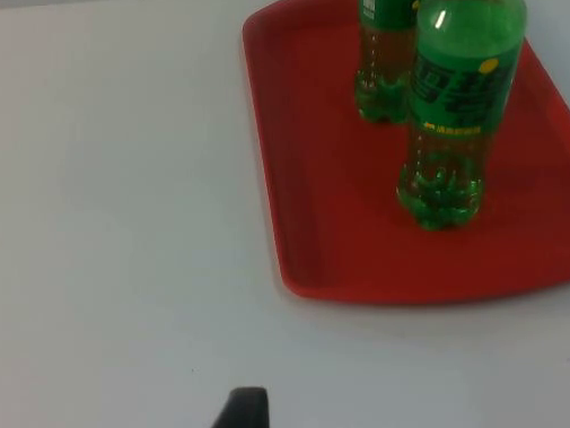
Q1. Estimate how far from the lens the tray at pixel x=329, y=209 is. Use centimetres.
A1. 52.6 cm.

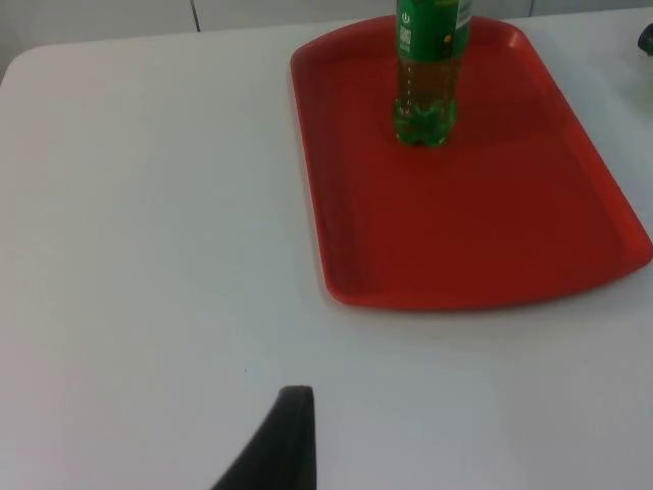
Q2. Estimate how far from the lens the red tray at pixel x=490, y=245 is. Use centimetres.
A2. 50.6 cm.

